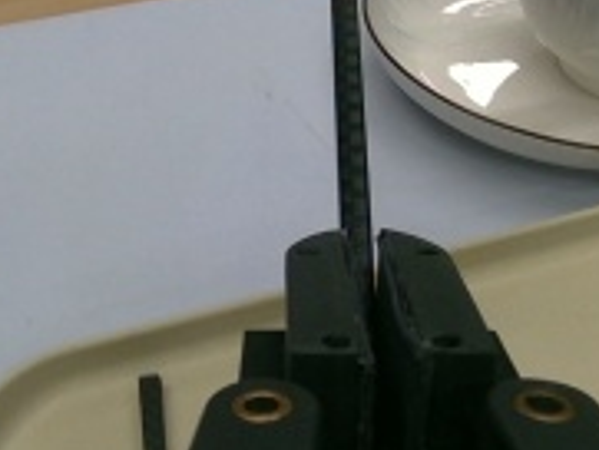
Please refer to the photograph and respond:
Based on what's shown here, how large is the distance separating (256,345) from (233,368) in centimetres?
12.4

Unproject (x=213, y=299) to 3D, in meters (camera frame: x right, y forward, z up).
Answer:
(-0.028, 0.232, -0.024)

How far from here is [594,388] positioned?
8.09 inches

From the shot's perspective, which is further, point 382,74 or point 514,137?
point 382,74

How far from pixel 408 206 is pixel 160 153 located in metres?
0.099

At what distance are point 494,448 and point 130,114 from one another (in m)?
0.257

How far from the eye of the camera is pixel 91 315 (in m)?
0.227

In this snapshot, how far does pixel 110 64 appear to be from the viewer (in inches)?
12.90

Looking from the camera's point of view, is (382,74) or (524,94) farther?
(382,74)

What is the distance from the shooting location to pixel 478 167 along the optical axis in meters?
0.278

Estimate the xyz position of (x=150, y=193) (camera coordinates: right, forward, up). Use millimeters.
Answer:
(-56, 268, 12)

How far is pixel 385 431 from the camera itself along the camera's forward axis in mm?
87

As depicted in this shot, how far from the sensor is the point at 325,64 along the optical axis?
32.7 centimetres

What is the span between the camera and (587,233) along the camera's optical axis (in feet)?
0.789

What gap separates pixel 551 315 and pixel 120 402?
0.133 metres

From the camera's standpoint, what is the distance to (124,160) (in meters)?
0.281

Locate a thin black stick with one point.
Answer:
(345, 54)

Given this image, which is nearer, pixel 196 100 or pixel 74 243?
pixel 74 243
